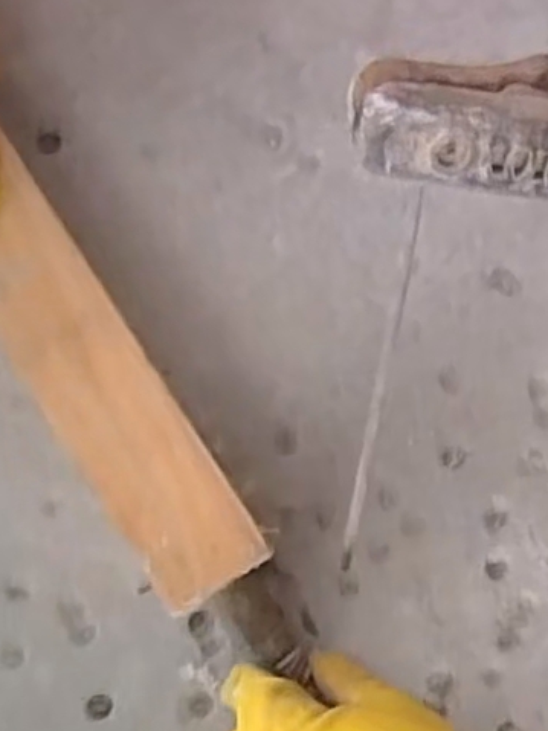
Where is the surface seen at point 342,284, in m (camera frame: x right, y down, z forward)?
(0.040, -0.046, 0.544)

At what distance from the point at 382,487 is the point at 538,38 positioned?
29.4 centimetres

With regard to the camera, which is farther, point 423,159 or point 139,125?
point 139,125

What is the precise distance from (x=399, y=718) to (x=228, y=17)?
0.39 m

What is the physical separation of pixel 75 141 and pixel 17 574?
242 mm

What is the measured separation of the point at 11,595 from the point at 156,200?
23.1 centimetres

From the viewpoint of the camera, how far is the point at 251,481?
52.3cm

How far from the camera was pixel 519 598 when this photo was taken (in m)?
0.51

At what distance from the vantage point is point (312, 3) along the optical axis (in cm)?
55.7

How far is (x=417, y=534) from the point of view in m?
0.52

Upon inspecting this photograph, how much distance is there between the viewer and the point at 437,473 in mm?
528

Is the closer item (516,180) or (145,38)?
(516,180)

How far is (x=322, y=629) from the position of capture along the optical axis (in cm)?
50.7

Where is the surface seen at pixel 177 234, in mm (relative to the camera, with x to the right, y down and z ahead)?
(-54, -75, 548)

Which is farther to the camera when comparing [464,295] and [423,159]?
[464,295]

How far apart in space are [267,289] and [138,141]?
111 millimetres

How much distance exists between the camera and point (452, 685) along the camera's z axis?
509 mm

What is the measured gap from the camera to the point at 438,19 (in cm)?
57.0

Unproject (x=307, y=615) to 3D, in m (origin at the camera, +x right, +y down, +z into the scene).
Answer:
(0.019, 0.136, 0.509)

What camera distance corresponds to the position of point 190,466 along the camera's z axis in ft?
1.60

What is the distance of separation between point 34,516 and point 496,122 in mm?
330
